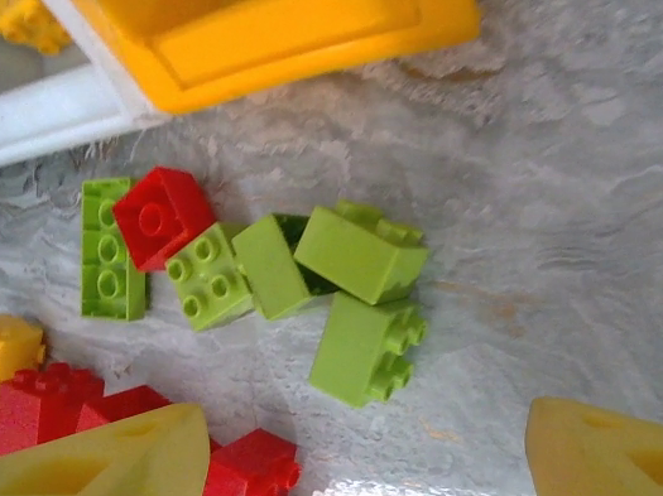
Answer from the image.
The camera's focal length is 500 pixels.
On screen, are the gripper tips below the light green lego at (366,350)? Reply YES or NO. YES
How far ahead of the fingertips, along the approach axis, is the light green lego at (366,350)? 5 centimeters
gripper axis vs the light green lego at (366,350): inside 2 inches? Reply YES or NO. YES
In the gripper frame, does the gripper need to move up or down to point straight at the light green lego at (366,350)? down
